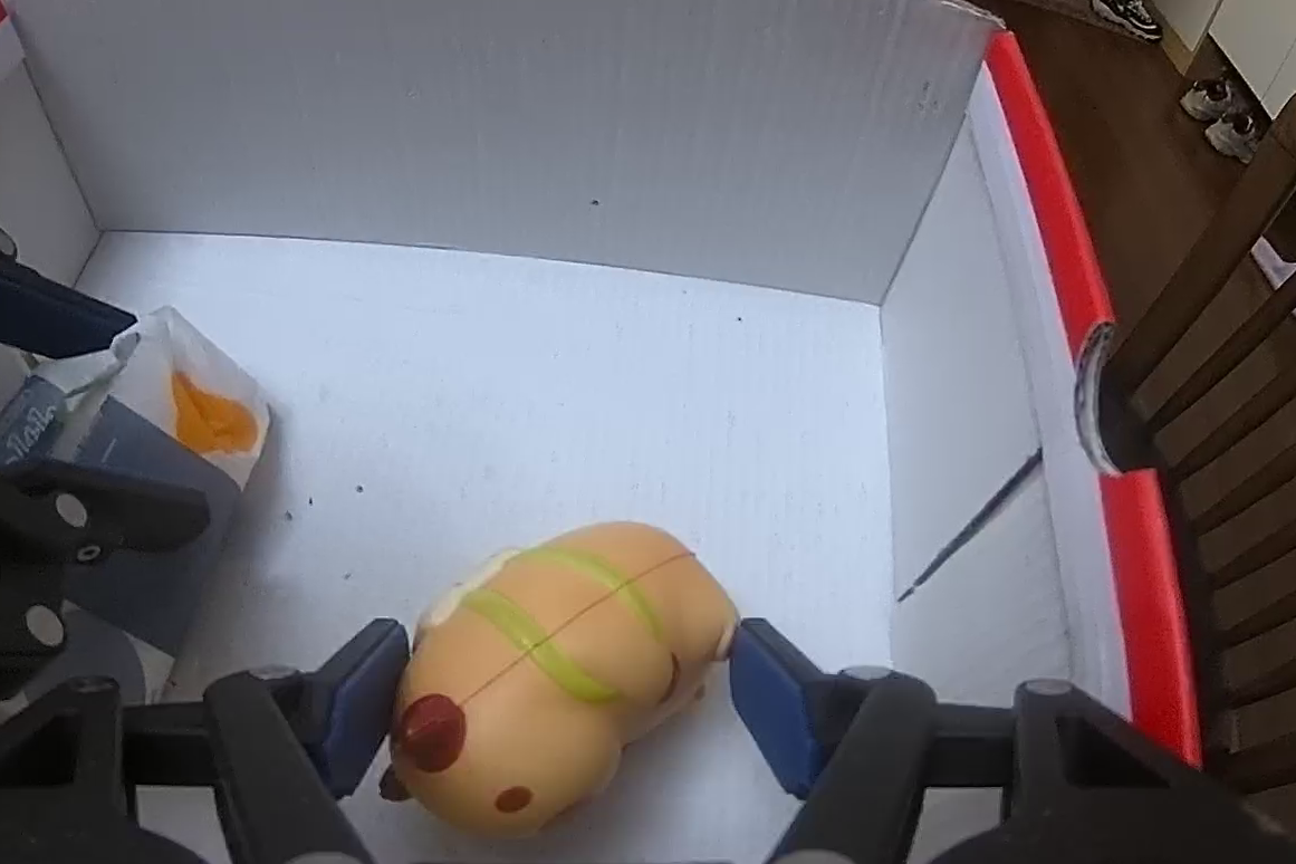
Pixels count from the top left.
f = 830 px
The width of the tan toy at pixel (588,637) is 4.0cm.
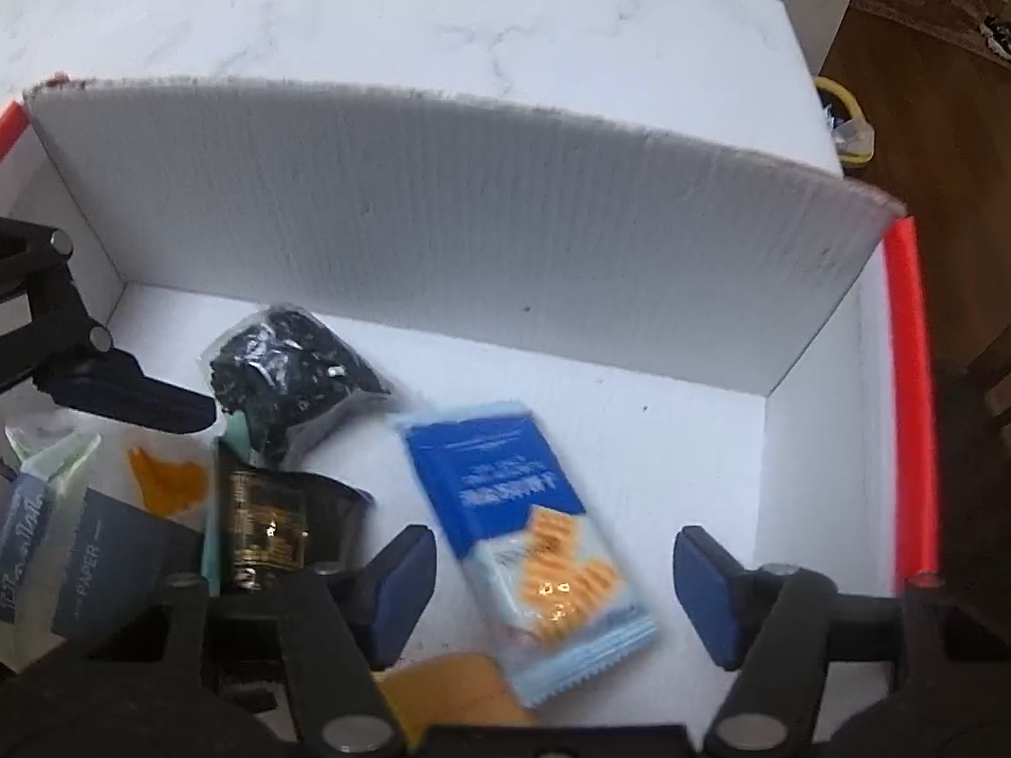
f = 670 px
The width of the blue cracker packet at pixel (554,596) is 4.1cm.
